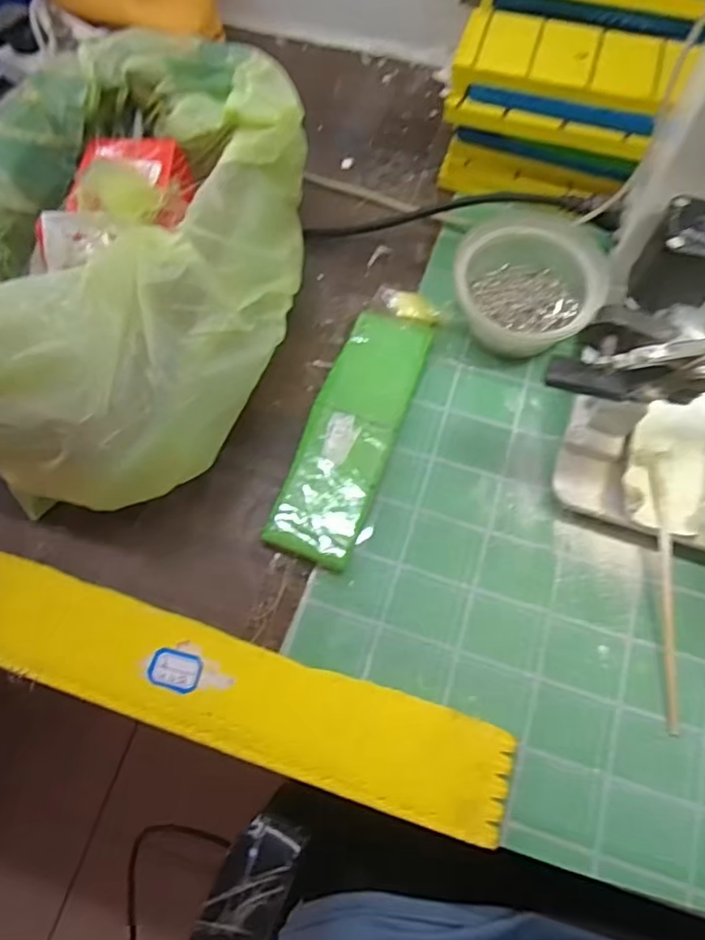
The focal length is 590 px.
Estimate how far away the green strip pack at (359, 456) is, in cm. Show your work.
Edge pixels: (396, 318), (300, 558)
Actual span ≈ 17.3 cm
Apparent span = sqrt((396 - 300)^2 + (558 - 318)^2) = 258 px
Depth = focal length * actual span / apparent span = 590 * 17.3 / 258 = 39.6 cm
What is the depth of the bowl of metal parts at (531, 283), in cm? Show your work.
Edge pixels: (453, 283), (610, 283)
Actual span ≈ 11.0 cm
Apparent span = 610 - 453 = 157 px
Depth = focal length * actual span / apparent span = 590 * 11.0 / 157 = 41.3 cm
